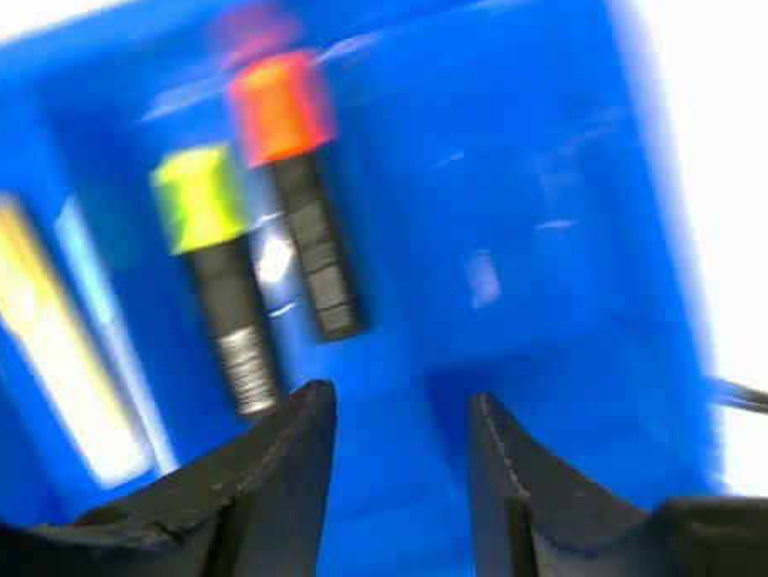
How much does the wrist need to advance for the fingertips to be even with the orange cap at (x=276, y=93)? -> approx. 13.5cm
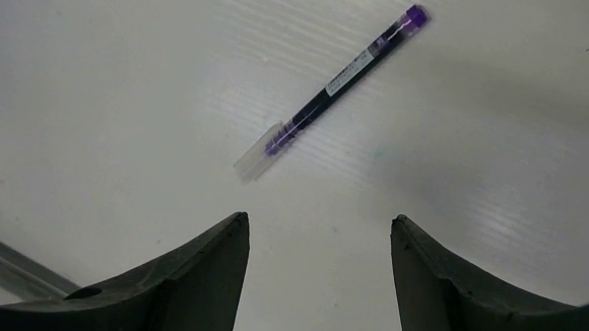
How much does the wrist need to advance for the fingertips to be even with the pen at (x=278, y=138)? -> approx. 7.9cm
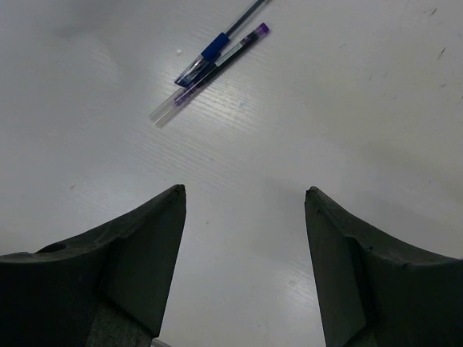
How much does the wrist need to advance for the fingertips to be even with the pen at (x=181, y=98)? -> approx. 14.9cm
